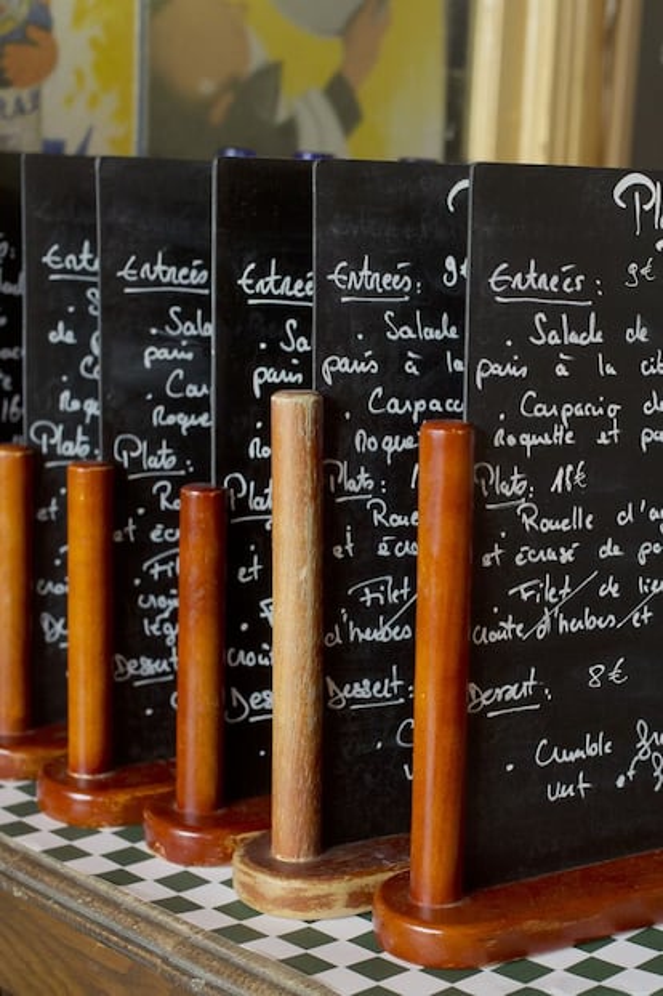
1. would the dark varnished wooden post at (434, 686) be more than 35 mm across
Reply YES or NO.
NO.
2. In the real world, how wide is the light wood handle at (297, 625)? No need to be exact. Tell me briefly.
Best guess: 23 mm.
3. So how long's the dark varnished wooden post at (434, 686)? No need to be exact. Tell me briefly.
Around 260 mm, longest side.
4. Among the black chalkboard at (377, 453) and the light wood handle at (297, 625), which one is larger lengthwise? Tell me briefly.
The black chalkboard comes out bigger.
